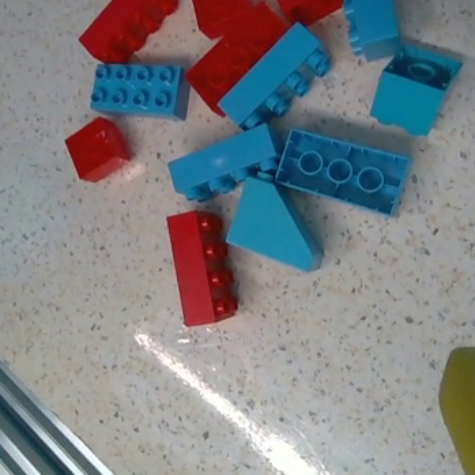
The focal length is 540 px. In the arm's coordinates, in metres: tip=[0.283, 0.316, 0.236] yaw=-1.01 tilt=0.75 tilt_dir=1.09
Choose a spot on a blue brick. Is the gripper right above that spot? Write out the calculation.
Blue brick: pixel (364, 177)
Going straight down, the gripper lands at: (348, 299)
Error right in the image: about 0.014 m
Error up in the image: about 0.064 m
Image right, in the arm's axes = (cos(yaw), sin(yaw)) = (cos(-1.01), sin(-1.01)) = (0.532, -0.847)
Image up, in the arm's axes = (-sin(yaw), cos(yaw)) = (0.847, 0.532)
Move = error right * image right + error up * image up = 0.014 * (0.532, -0.847) + 0.064 * (0.847, 0.532) = (0.062, 0.022) m
Goal = tip + move = (0.283, 0.316) + (0.062, 0.022) = (0.345, 0.338) m
Distance to move = sqrt(0.062^2 + 0.022^2) = 0.066 m
Lined up (within 0.02 m)? 0.066 >= 0.02, so no
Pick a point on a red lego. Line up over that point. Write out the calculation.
Red lego: pixel (203, 276)
Going straight down, the gripper lands at: (348, 299)
Error right in the image: about -0.073 m
Error up in the image: about 0.013 m
Image right, in the arm's axes = (cos(yaw), sin(yaw)) = (cos(-1.01), sin(-1.01)) = (0.532, -0.847)
Image up, in the arm's axes = (-sin(yaw), cos(yaw)) = (0.847, 0.532)
Move = error right * image right + error up * image up = -0.073 * (0.532, -0.847) + 0.013 * (0.847, 0.532) = (-0.028, 0.069) m
Goal = tip + move = (0.283, 0.316) + (-0.028, 0.069) = (0.255, 0.385) m
Distance to move = sqrt((-0.028)^2 + 0.069^2) = 0.074 m
Lined up to begin with (within 0.02 m)? 0.074 >= 0.02, so no
